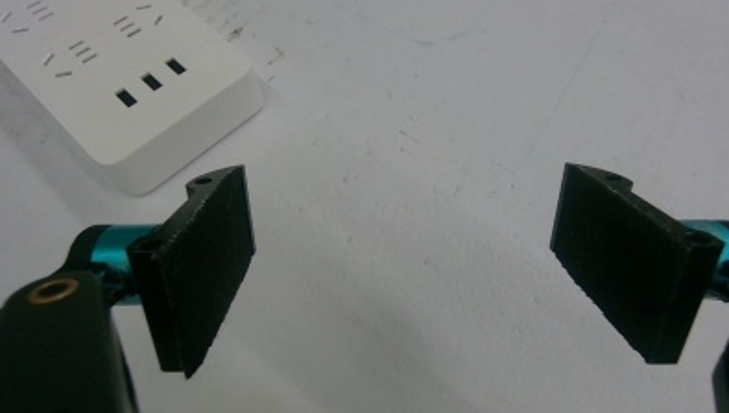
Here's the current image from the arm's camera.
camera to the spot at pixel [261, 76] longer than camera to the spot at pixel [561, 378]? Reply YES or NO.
YES
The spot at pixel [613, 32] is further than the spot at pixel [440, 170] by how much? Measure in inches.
1.7 inches
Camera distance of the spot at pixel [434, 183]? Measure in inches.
8.1 inches
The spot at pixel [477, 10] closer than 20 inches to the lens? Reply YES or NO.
YES
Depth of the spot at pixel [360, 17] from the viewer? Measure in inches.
10.1 inches
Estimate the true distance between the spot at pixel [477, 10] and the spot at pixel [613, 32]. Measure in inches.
3.4 inches
